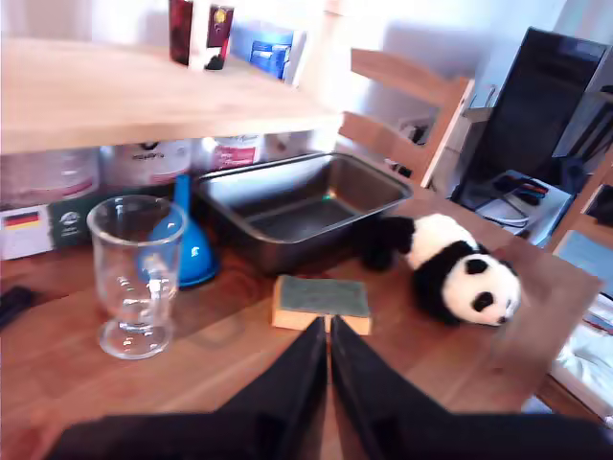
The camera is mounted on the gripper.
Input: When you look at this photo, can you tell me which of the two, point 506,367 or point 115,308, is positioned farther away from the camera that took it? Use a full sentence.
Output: Of the pair point 506,367 and point 115,308, the one farther out is point 506,367.
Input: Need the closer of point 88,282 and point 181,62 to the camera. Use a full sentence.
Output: Of point 88,282 and point 181,62, the lower depth value goes to point 88,282.
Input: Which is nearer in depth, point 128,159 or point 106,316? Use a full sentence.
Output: Comparing how far point 128,159 and point 106,316 are from the camera, the nearer is point 106,316.
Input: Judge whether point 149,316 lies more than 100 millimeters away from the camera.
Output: Yep
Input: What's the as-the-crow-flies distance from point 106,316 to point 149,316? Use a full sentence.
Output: The real-world distance between point 106,316 and point 149,316 is approximately 64 millimeters.
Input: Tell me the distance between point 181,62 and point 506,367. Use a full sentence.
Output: The distance separating point 181,62 and point 506,367 is roughly 516 millimeters.
